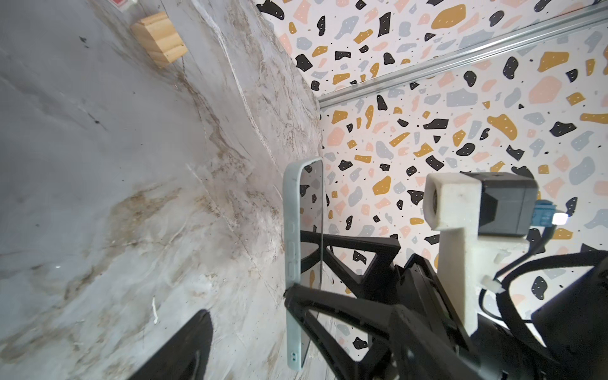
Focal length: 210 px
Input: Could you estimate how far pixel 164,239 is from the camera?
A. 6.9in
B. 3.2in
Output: A.
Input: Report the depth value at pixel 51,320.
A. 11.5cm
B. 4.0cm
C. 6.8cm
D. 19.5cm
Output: A.
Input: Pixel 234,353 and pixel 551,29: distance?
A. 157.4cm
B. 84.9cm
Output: B.
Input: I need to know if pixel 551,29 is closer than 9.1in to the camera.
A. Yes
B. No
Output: B.
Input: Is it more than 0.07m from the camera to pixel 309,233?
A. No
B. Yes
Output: B.
